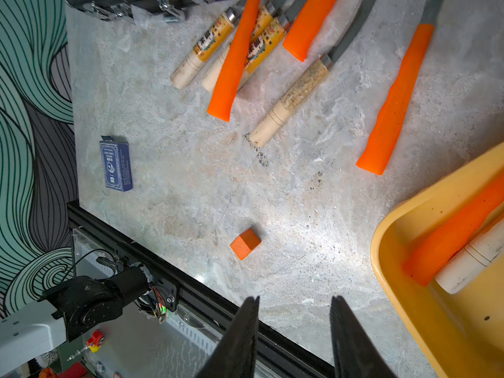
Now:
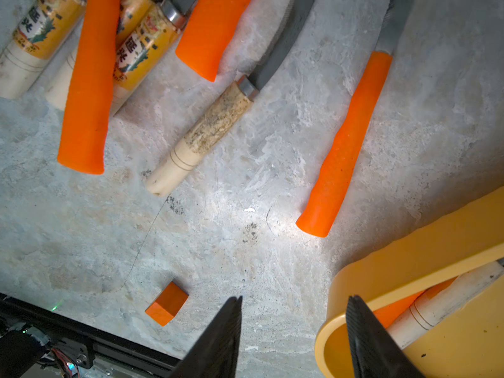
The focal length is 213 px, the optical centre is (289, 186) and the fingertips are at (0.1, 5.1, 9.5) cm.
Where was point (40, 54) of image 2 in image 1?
[203, 58]
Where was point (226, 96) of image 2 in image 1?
[311, 67]
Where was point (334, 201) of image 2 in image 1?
[388, 140]
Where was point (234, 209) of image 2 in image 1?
[306, 159]
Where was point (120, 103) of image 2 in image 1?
[242, 83]
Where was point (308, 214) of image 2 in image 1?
[366, 155]
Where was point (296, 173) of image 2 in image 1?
[357, 125]
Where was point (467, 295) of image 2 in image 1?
out of view
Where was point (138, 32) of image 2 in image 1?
[262, 34]
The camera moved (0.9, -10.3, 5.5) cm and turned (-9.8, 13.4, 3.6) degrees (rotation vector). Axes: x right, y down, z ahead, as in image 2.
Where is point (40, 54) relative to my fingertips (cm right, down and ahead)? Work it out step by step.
In image 1: (203, 58)
Lens distortion: small, but non-square pixels can throw off triangulation
Depth ≈ 17.5 cm
Right of the camera ≈ -20.6 cm
Down from the camera ≈ -10.1 cm
Offset = (right, down, depth) - fingertips = (-20.6, -10.1, 17.5) - (0.1, 5.1, 9.5) = (-20.7, -15.2, 8.0) cm
Is that point where the fingertips would close? no
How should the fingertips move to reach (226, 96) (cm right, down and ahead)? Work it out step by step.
In image 1: (311, 67)
Lens distortion: small, but non-square pixels can throw off triangulation
Depth ≈ 16.1 cm
Right of the camera ≈ -4.8 cm
Down from the camera ≈ -6.4 cm
Offset = (right, down, depth) - fingertips = (-4.8, -6.4, 16.1) - (0.1, 5.1, 9.5) = (-4.9, -11.5, 6.6) cm
Is that point where the fingertips would close? no
